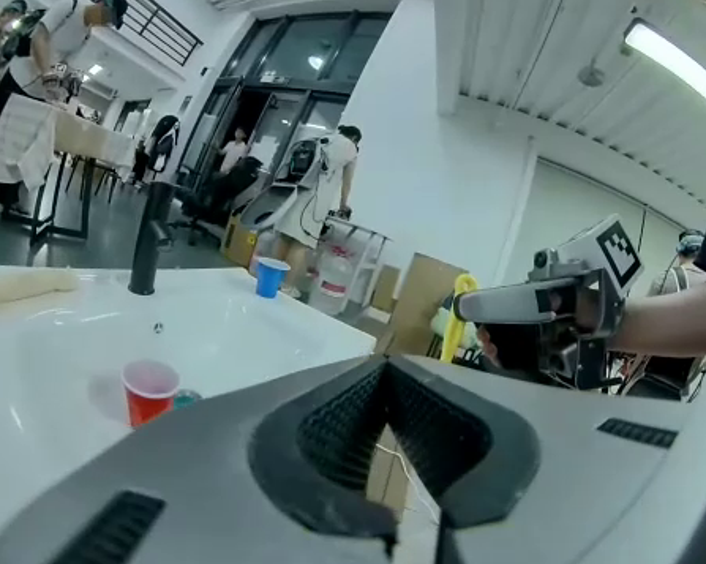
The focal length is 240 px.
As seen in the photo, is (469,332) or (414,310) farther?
(414,310)

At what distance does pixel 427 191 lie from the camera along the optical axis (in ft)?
7.88

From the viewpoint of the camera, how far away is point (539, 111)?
5.548ft

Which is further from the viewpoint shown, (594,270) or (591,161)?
(591,161)

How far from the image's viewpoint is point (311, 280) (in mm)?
2136

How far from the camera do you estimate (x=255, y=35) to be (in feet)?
11.05

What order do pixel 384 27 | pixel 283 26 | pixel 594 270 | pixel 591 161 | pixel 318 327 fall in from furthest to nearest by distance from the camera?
pixel 283 26 → pixel 384 27 → pixel 591 161 → pixel 318 327 → pixel 594 270

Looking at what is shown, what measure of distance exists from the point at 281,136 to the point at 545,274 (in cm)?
402.1

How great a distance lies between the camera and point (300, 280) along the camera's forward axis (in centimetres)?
223.3

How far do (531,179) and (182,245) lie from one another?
3704mm

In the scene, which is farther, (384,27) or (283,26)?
(283,26)

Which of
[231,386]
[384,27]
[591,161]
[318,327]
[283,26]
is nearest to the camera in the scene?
[231,386]

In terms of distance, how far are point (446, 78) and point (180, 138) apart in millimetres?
4928

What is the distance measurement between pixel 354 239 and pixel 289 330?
1926 mm

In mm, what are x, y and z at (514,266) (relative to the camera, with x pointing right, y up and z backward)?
(1739, 123, -2241)

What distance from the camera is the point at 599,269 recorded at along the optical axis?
0.454 ft

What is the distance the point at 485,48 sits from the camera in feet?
4.11

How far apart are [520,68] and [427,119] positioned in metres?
1.19

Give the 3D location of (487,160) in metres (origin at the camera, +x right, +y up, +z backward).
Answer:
(1.472, 1.318, -2.141)

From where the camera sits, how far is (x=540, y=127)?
71.46 inches

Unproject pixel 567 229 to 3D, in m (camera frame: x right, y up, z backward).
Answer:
(2.408, 0.503, -2.007)

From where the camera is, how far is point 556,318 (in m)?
0.16

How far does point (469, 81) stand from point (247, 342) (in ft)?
9.60
